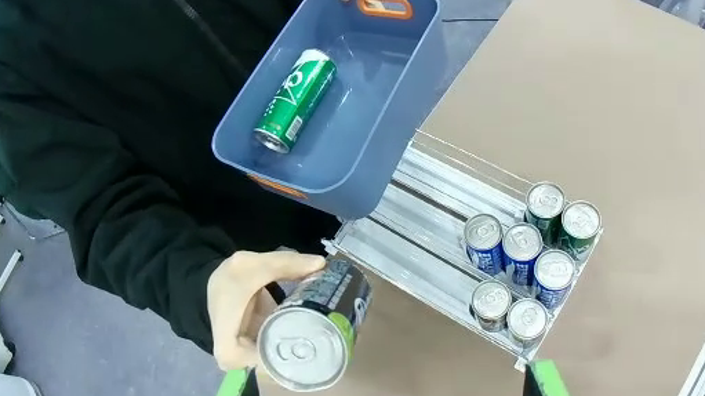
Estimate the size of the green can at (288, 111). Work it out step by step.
Real size ≈ 13.5 cm
Opposite edges: (268, 146), (324, 54)
Size in pixels = √((324 − 268)² + (146 − 54)²) = 108 px
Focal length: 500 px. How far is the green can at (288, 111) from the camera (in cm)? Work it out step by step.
Distance from the camera = focal length × real size ÷ size in pixels = 500 × 13.5 ÷ 108 = 62.5 cm
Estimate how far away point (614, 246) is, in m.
0.72
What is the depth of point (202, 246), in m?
0.48
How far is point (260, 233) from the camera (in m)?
0.82
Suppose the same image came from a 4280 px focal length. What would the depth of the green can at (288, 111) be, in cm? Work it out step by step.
Distance from the camera = focal length × real size ÷ size in pixels = 4280 × 13.5 ÷ 108 = 535.0 cm
